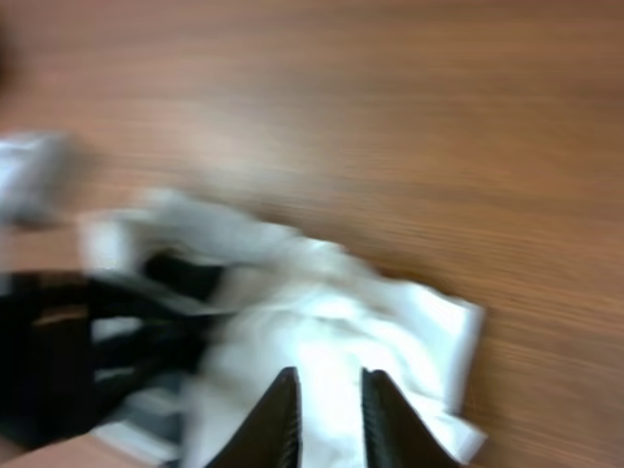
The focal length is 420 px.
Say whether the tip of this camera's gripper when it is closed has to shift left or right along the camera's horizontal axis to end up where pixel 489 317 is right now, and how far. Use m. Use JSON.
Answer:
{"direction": "right", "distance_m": 0.085}

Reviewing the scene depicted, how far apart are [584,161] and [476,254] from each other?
0.228ft

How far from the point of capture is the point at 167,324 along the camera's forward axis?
22.5 centimetres

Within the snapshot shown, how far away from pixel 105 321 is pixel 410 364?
147mm

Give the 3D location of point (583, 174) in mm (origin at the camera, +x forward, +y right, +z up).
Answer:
(199, 135, 29)

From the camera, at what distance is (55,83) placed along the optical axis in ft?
1.16

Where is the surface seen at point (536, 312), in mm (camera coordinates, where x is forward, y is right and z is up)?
(203, 112, -39)

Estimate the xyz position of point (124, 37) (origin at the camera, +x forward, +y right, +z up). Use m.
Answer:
(0.327, -0.142, 0.149)

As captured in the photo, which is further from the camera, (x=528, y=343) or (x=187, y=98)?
(x=187, y=98)

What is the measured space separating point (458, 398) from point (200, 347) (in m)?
0.15

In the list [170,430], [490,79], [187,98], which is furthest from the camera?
[187,98]

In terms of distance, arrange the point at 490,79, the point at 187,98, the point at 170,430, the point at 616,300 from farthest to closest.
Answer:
the point at 187,98 → the point at 170,430 → the point at 490,79 → the point at 616,300

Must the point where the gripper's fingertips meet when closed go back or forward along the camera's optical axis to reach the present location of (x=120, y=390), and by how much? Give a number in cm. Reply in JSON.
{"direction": "forward", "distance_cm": 9.2}

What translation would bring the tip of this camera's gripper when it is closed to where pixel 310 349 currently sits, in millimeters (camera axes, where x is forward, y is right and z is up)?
(143, -7, -30)

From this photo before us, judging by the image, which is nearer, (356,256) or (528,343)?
(528,343)

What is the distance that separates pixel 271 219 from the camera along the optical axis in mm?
265

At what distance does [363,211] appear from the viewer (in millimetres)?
242

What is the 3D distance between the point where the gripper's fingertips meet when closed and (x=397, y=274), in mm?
144

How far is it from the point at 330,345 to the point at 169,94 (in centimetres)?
20.8

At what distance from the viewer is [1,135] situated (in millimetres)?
374

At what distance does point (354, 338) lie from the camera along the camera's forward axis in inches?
8.96

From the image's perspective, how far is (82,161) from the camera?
0.33m

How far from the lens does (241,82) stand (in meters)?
0.28

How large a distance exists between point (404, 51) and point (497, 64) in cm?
5.2

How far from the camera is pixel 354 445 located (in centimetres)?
22.6

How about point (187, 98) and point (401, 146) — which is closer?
point (401, 146)

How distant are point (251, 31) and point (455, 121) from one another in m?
0.15
